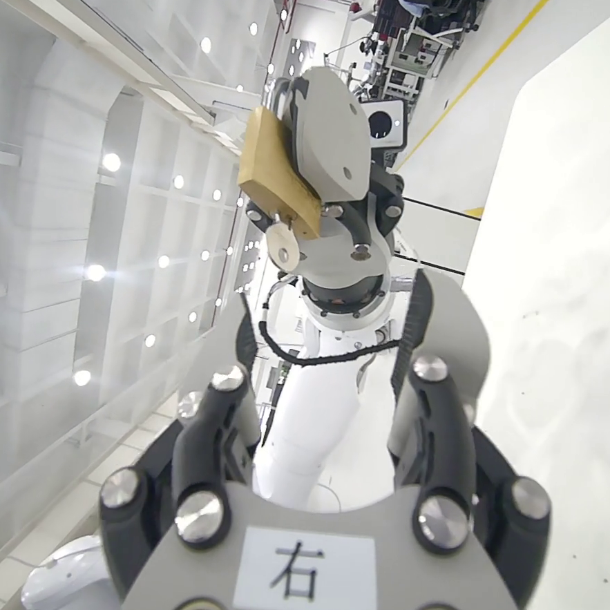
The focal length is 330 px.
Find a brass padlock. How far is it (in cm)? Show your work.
Location: (274, 169)
Edge pixels: (246, 130), (302, 235)
Span in the image = √((302 - 246)² + (235 - 130)²) = 119 px
Actual span ≈ 4.4 cm
Depth = focal length · actual span / span in the image = 330 · 4.4 / 119 = 12.2 cm
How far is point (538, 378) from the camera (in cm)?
33.5
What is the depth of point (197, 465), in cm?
6.6
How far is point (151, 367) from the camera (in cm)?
526.7
